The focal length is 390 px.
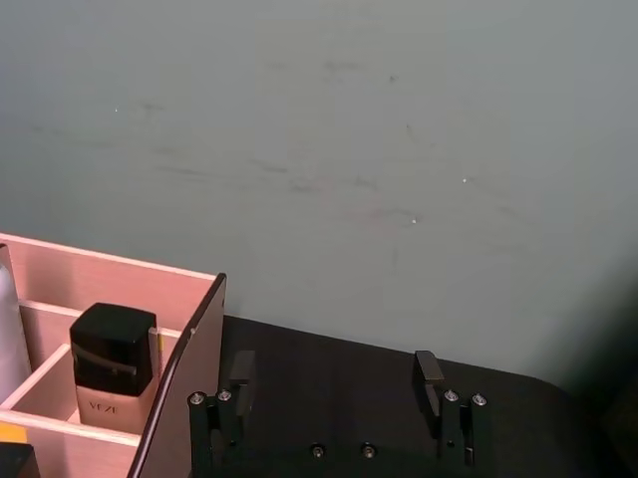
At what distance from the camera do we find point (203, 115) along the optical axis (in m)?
0.38

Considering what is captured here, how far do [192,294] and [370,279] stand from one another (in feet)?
0.69

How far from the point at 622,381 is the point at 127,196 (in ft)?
1.98

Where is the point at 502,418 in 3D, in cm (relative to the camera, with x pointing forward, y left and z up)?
(38.5, -18.5, -17.8)

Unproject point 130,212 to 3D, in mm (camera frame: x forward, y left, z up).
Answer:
(430, 205, 29)

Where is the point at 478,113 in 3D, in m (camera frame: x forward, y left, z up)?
(0.351, -0.146, 0.114)

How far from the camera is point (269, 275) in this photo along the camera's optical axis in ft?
1.46

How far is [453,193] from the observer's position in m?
0.39

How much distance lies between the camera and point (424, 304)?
0.44 m

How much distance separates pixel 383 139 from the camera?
0.37 m

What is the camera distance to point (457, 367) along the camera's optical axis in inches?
17.33

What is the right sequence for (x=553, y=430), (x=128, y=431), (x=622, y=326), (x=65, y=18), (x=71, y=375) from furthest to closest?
(x=622, y=326)
(x=553, y=430)
(x=65, y=18)
(x=71, y=375)
(x=128, y=431)

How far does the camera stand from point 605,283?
40.8cm

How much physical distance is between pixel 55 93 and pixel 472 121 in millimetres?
401

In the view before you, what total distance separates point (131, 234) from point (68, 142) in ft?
0.37

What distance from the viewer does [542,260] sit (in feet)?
1.33

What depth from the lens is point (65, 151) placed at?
1.339ft

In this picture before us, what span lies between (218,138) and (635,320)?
1.583ft

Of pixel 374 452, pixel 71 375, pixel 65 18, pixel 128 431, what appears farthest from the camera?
pixel 65 18

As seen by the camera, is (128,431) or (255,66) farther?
(255,66)

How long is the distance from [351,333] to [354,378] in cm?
7.5

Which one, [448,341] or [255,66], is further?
[448,341]

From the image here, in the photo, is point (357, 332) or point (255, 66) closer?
point (255, 66)
